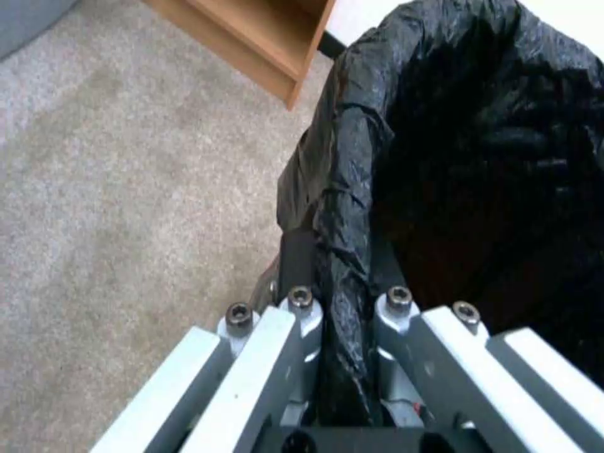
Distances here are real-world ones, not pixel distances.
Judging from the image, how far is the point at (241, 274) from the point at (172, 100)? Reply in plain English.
That's roughly 275 millimetres.
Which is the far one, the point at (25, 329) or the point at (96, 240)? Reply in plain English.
My answer is the point at (96, 240).
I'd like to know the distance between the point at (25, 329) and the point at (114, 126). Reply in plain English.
Roughly 244 millimetres in a straight line.
